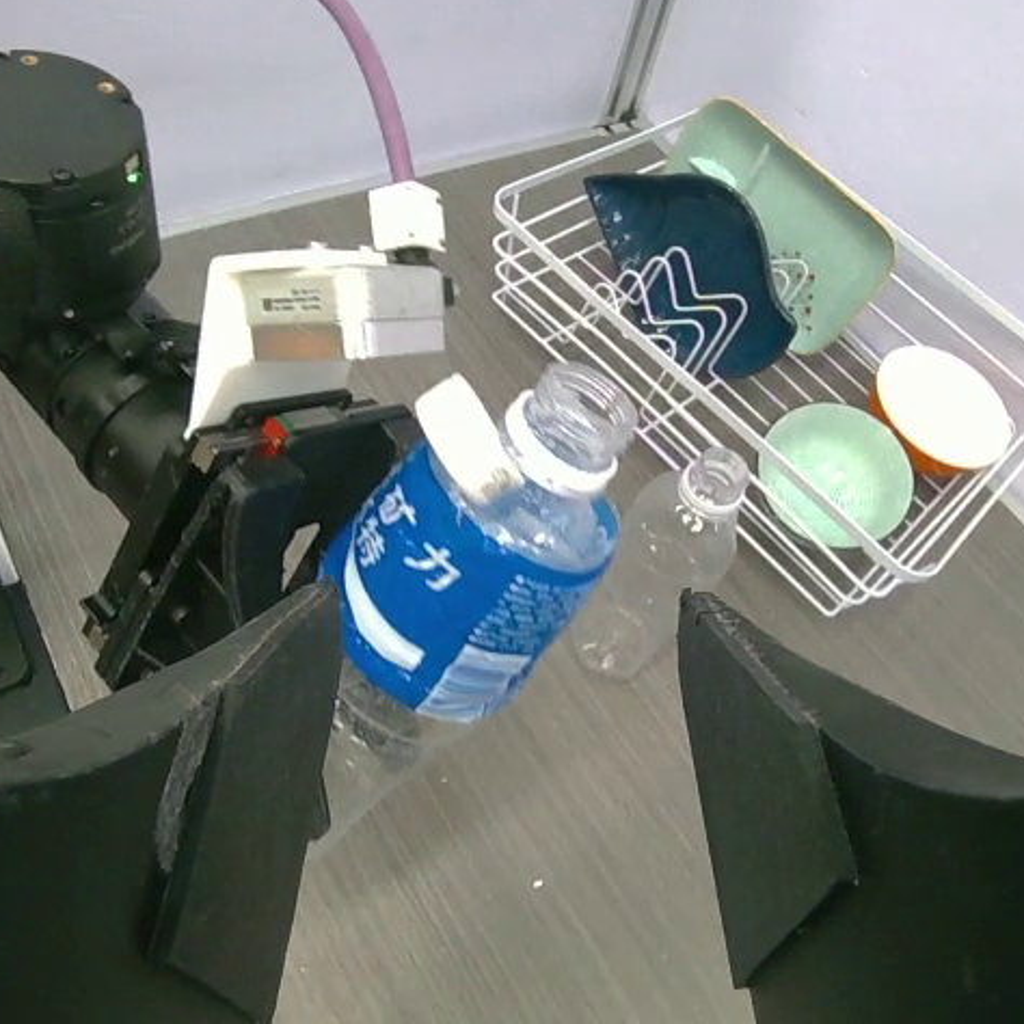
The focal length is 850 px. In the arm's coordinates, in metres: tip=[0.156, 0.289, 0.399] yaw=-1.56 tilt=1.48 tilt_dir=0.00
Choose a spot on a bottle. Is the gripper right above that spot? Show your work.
Bottle: pixel (478, 549)
Going straight down, the gripper lands at: (397, 933)
Gap right in the picture ≈ -0.001 m
Gap up in the picture ≈ 0.038 m
Picture right, in the arm's axes = (cos(yaw), sin(yaw)) = (cos(-1.56), sin(-1.56)) = (0.011, -1.000)
Picture up, in the arm's axes = (-sin(yaw), cos(yaw)) = (1.000, 0.011)
Move = gap right · picture right + gap up · picture up = -0.001 · (0.011, -1.000) + 0.038 · (1.000, 0.011) = (0.038, 0.001) m
Target = tip + move = (0.156, 0.289) + (0.038, 0.001) = (0.194, 0.290) m
Distance to move = √(0.038² + 0.001²) = 0.038 m
Lined up (within 0.02 m)? 0.038 ≥ 0.02, so no
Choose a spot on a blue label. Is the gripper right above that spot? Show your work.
Blue label: pixel (454, 618)
Going straight down, the gripper lands at: (397, 933)
Gap right in the picture ≈ -0.004 m
Gap up in the picture ≈ 0.028 m
Picture right, in the arm's axes = (cos(yaw), sin(yaw)) = (cos(-1.56), sin(-1.56)) = (0.011, -1.000)
Picture up, in the arm's axes = (-sin(yaw), cos(yaw)) = (1.000, 0.011)
Move = gap right · picture right + gap up · picture up = -0.004 · (0.011, -1.000) + 0.028 · (1.000, 0.011) = (0.028, 0.004) m
Target = tip + move = (0.156, 0.289) + (0.028, 0.004) = (0.184, 0.293) m
Distance to move = √(0.028² + 0.004²) = 0.028 m
Lined up (within 0.02 m)? 0.028 ≥ 0.02, so no
